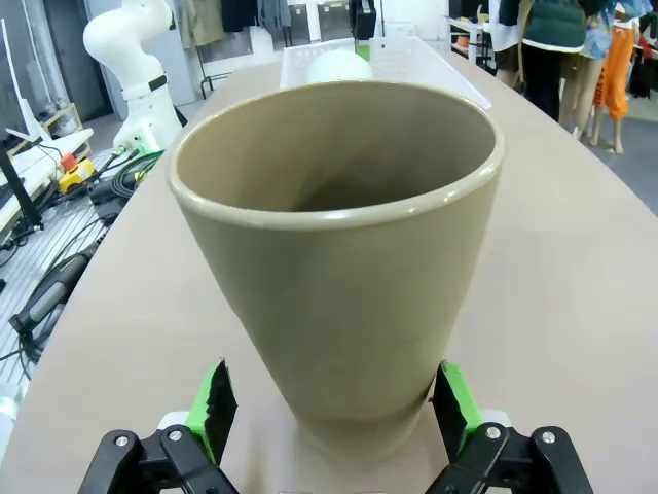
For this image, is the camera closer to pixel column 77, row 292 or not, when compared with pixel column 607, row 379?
no

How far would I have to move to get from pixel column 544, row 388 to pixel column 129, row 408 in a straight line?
Estimated: 257 mm.

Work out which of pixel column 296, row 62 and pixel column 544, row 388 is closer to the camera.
Pixel column 544, row 388 sits closer.

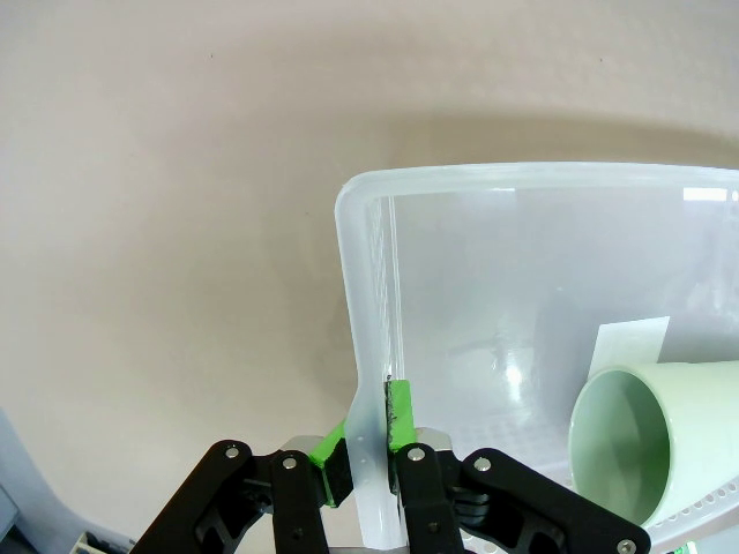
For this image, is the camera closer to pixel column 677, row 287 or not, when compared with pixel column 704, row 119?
no

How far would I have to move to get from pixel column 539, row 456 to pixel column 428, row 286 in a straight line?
Estimated: 145 mm.

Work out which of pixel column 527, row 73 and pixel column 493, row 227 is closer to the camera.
Pixel column 527, row 73 sits closer.

